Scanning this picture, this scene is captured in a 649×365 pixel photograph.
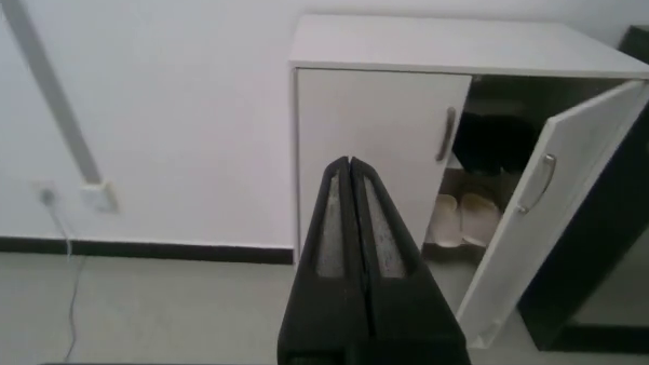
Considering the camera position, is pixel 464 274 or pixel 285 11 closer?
pixel 285 11

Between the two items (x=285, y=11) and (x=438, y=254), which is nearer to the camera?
(x=285, y=11)

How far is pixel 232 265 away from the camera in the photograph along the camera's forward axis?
1.213 meters

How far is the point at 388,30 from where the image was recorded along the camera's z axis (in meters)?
0.660

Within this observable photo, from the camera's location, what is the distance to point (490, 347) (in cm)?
105.5

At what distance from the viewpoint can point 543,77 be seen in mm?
779

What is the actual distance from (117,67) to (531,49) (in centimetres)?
87.2

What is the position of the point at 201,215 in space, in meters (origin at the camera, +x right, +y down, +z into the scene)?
(-0.389, 0.104, 1.109)

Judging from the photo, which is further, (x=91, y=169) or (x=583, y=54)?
(x=91, y=169)

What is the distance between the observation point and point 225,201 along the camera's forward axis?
1074mm

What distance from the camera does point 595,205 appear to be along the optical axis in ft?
2.681

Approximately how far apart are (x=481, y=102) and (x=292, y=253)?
73.4 cm

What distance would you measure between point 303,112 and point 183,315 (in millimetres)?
833

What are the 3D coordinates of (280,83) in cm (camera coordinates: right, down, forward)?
(-10.4, -23.1, 82.7)

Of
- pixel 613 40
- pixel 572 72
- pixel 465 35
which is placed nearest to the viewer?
pixel 572 72

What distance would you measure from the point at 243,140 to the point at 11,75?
0.566 m

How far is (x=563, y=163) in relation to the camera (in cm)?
54.6

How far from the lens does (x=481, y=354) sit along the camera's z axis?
103.3cm

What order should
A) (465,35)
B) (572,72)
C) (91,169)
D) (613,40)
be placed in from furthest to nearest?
(91,169), (613,40), (465,35), (572,72)

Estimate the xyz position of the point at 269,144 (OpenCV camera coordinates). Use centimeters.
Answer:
(-14.9, -10.3, 94.9)

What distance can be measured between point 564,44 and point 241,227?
0.946m

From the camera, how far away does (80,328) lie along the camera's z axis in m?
1.031

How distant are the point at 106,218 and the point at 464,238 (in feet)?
3.518
